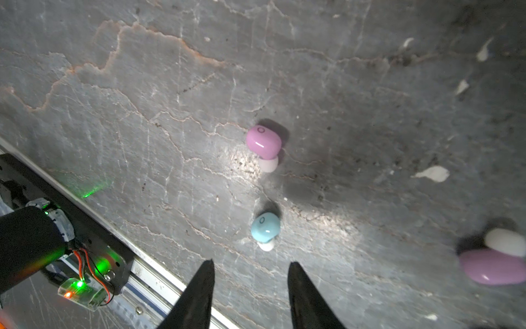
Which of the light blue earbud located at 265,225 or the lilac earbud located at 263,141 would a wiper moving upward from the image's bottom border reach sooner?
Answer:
the light blue earbud
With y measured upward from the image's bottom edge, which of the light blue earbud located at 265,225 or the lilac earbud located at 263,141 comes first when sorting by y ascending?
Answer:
the light blue earbud
